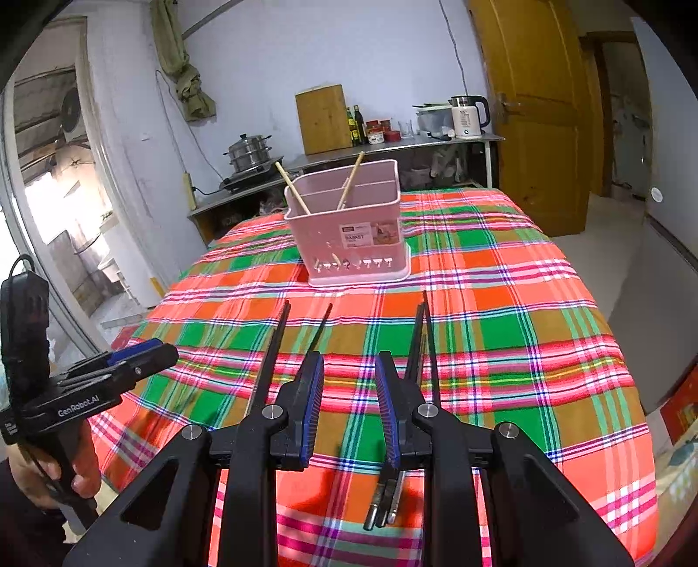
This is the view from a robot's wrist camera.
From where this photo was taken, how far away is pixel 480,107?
approx. 1014mm
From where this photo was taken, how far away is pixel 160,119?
approx. 1041mm
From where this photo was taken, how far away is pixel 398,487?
approx. 156mm
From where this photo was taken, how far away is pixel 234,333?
approx. 344mm
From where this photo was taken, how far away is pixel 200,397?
approx. 264mm
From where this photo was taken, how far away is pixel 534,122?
approx. 1048mm
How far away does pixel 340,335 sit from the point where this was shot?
approx. 299mm
